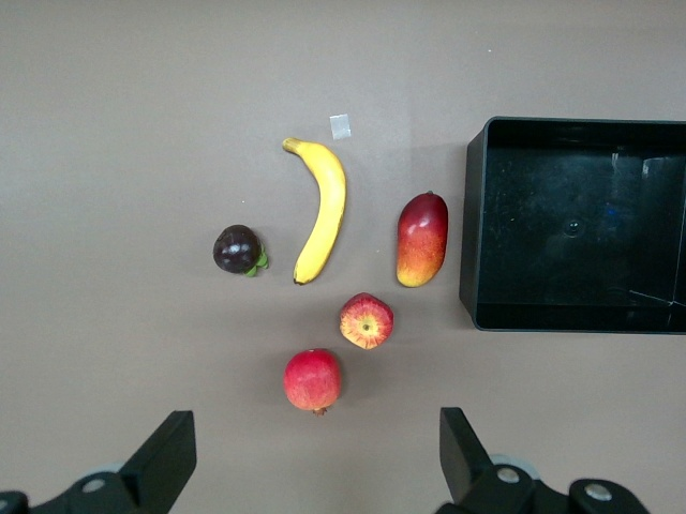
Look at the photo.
**Range to point (496, 147)?**
547 millimetres

**Can you estimate how far point (647, 19) is from point (501, 147)?**
238 millimetres

**What's the distance from my viewpoint to point (63, 420)?**
604 millimetres

